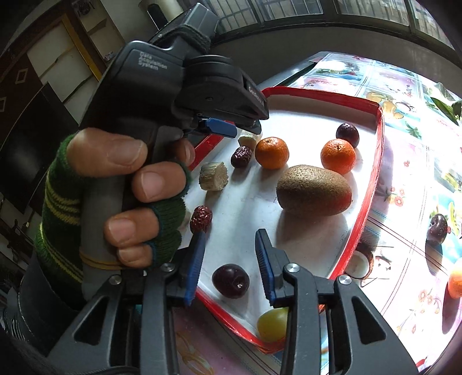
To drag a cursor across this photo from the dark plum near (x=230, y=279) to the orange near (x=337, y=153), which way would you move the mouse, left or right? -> right
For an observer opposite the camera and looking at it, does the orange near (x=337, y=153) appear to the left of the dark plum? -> yes
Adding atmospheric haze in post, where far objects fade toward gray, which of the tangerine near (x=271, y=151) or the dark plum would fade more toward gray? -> the tangerine
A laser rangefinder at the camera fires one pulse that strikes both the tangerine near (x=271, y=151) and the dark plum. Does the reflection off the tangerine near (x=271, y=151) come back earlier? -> no
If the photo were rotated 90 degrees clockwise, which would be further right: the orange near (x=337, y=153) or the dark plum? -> the orange
